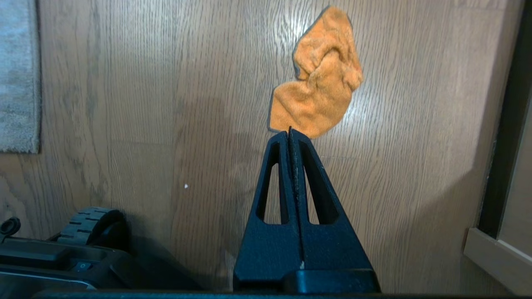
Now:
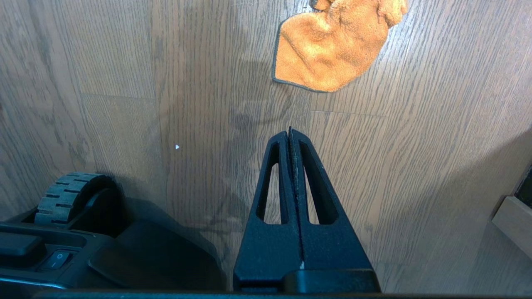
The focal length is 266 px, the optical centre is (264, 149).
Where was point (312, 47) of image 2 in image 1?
[297, 105]
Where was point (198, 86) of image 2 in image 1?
[208, 134]
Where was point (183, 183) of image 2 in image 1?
[188, 221]
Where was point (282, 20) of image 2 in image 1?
[274, 86]
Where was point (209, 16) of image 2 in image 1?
[221, 84]
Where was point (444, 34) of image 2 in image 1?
[393, 97]
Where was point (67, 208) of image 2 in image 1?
[87, 233]
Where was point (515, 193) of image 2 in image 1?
[476, 225]
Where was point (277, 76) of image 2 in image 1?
[271, 127]
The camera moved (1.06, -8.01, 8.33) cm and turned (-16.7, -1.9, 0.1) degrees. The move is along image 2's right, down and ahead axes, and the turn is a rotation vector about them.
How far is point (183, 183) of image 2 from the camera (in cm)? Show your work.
Same point in image 1: (188, 221)
Lens distortion: small
Without the rotation = (188, 221) rotated by (16.7, 1.9, -0.1) degrees = (200, 142)
Disparity in y = 142 - 183 = -41 px
Pixels from centre = 142 - 149 = -7 px
Depth = (focal length × move down - pixels from centre × move ahead) / disparity = (266 × (-8.01) - (-7) × 8.33) / (-41) = (-2130.66 - (-58.31)) / (-41) = -2072.35 / (-41) = 50.5 cm
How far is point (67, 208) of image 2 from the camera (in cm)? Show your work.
Same point in image 1: (87, 233)
Lens distortion: small
Without the rotation = (87, 233) rotated by (16.7, 1.9, -0.1) degrees = (107, 152)
Disparity in y = 152 - 208 = -56 px
Pixels from centre = 152 - 149 = 3 px
Depth = (focal length × move down - pixels from centre × move ahead) / disparity = (266 × (-8.01) - 3 × 8.33) / (-56) = (-2130.66 - 24.99) / (-56) = -2155.65 / (-56) = 38.5 cm
